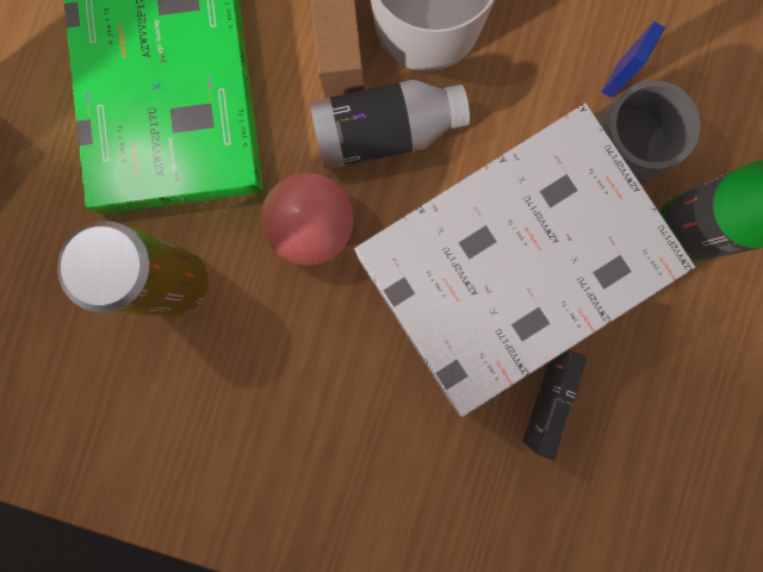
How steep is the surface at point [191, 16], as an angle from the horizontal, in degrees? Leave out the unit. 0
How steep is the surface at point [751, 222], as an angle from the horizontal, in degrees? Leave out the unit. 64
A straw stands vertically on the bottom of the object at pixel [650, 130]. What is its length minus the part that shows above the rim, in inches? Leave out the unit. 2
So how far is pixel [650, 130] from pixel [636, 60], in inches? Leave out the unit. 3
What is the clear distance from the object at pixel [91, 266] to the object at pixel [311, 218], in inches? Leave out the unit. 2
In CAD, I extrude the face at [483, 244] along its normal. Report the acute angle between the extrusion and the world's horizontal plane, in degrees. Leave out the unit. 90
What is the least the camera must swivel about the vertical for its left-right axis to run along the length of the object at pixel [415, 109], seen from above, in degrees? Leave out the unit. 12
